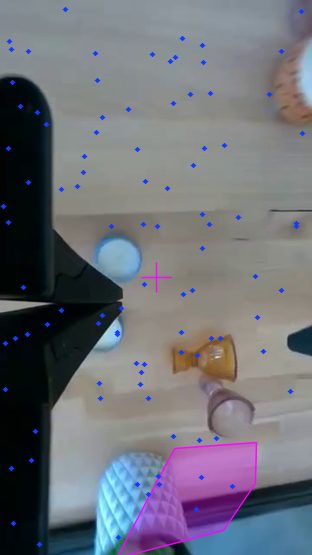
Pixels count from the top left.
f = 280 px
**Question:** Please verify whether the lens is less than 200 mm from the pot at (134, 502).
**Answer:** No.

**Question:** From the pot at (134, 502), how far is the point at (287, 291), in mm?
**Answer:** 383 mm.

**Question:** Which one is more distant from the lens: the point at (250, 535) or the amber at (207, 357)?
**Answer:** The point at (250, 535).

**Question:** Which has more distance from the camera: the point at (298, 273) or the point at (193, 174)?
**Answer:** The point at (298, 273).

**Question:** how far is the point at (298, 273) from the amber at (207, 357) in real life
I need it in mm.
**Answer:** 201 mm.

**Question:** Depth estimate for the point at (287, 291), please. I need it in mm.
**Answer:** 455 mm.

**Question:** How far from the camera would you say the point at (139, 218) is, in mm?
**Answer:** 391 mm.

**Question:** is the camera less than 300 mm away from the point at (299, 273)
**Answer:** No.

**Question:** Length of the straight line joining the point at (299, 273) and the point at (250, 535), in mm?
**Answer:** 525 mm.

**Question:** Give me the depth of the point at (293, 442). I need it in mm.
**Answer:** 527 mm.

